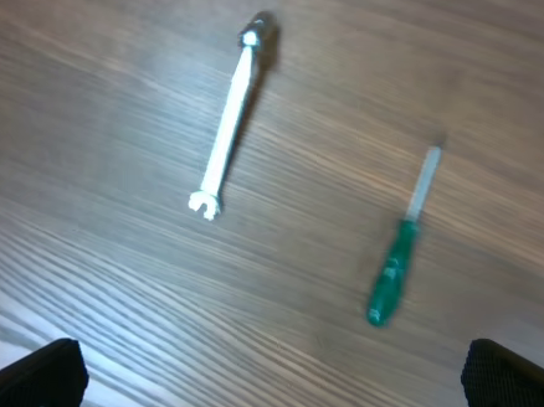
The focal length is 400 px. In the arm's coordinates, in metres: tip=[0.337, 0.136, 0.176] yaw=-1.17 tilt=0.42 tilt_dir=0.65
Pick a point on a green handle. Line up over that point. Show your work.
Green handle: at (389, 288)
Where the gripper would land: (305, 251)
Gap right in the picture ≈ 0.055 m
Gap up in the picture ≈ -0.020 m
Picture right, in the arm's axes = (cos(yaw), sin(yaw)) = (cos(-1.17), sin(-1.17)) = (0.390, -0.921)
Picture up, in the arm's axes = (-sin(yaw), cos(yaw)) = (0.921, 0.390)
Move = gap right × picture right + gap up × picture up = 0.055 × (0.390, -0.921) + (-0.020) × (0.921, 0.390) = (0.003, -0.058) m
New position = tip + move = (0.337, 0.136) + (0.003, -0.058) = (0.340, 0.078) m
Length of the move = √(0.003² + (-0.058)²) = 0.058 m
Lined up before the move (within 0.02 m)? 0.058 ≥ 0.02, so no
